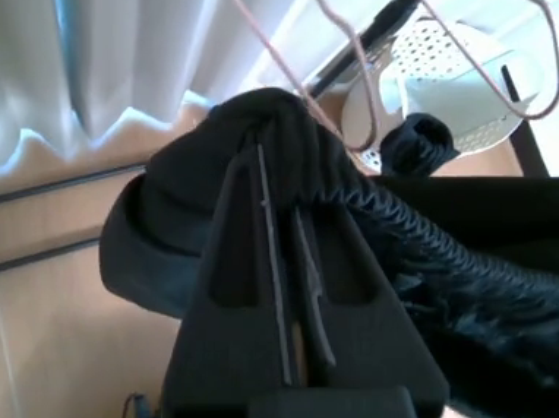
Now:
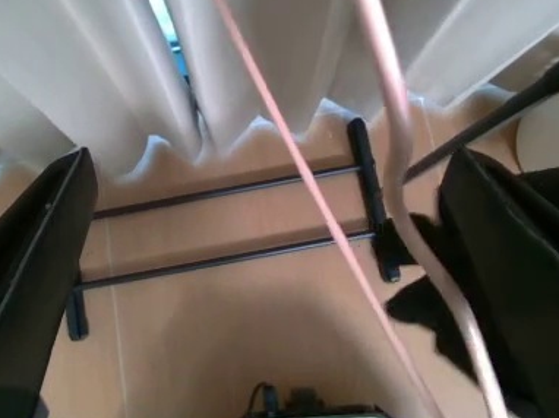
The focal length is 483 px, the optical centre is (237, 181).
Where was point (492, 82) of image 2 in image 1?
[321, 75]
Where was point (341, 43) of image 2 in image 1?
[205, 36]
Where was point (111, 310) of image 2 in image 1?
out of view
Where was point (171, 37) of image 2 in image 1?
[64, 21]
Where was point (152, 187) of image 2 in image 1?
[26, 178]
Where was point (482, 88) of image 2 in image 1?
[313, 81]
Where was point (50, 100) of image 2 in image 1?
out of view
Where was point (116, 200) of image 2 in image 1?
out of view
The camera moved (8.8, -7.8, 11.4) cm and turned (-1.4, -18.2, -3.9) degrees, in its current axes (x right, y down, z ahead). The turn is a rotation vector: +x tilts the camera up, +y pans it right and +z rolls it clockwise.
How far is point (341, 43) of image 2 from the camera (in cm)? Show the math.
Match in image 1: (205, 36)
Lens distortion: small
Without the rotation = (205, 36) rotated by (1.4, 18.2, 3.9) degrees = (372, 21)
Shift in x = 372 − 341 = 31 px
Pixels from centre = 372 − 237 = 135 px
Depth = (focal length × move right − pixels from centre × move ahead) ÷ shift = (483 × 8.8 − 135 × 11.4) ÷ 31 = (4250.4 − 1539) ÷ 31 = 2711.4 ÷ 31 = 87.5 cm
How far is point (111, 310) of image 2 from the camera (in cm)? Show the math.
Match in image 1: out of view, so can't triangulate
Estimated depth ≈ 115.8 cm
